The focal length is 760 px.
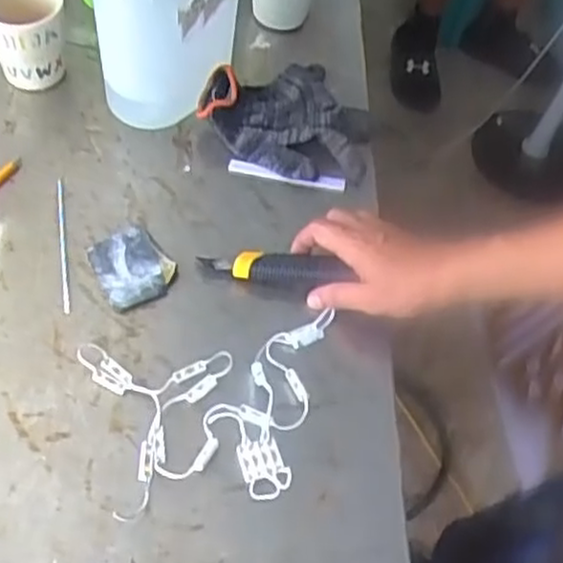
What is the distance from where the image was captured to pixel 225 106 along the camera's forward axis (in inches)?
28.07

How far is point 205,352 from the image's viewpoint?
59.9 cm

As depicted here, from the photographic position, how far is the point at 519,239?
0.533m

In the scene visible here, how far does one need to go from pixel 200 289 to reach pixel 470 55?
157.8 centimetres

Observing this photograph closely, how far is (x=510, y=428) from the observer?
1235 mm

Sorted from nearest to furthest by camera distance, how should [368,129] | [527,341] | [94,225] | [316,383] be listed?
[316,383], [94,225], [368,129], [527,341]

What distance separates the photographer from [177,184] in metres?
0.700

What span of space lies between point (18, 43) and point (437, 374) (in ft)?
2.855

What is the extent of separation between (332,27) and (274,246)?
1.089 ft

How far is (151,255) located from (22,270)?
10.9cm

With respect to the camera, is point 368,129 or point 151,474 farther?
point 368,129

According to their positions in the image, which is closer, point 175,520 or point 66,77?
point 175,520

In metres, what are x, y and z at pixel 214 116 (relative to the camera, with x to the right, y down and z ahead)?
(-0.064, -0.158, 0.718)

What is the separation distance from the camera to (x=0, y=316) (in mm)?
608

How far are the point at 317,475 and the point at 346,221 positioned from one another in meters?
0.203

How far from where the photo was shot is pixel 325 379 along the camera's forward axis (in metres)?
0.598

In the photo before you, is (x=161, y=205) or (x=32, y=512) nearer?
(x=32, y=512)

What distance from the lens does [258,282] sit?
64.1 centimetres

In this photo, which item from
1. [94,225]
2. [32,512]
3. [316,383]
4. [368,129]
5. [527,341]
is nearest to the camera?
[32,512]

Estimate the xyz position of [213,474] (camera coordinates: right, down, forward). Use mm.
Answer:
(-49, 139, 549)

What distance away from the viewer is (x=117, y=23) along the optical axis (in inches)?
25.26

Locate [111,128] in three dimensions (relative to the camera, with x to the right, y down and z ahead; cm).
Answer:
(-16.7, -15.0, 73.5)

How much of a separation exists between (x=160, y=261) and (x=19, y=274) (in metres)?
0.118
